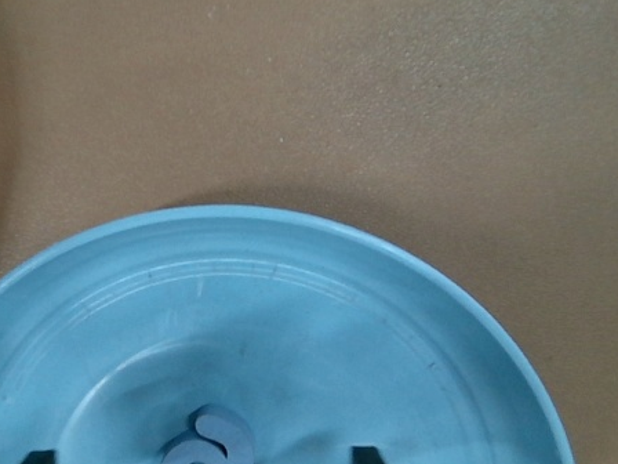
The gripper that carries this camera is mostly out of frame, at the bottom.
I'd like the distance from the camera to the blue plate located at [457, 348]. Round it.
Answer:
Approximately 0.15 m
how far to strafe and how far to raise or lower to aim at the blue plate located at [457, 348]
Round it.
Answer:
Right: 0.07 m, up: 0.04 m
What depth would a depth sensor at the camera report for the blue letter located at [204, 460]? Round it.
Answer:
Approximately 0.16 m
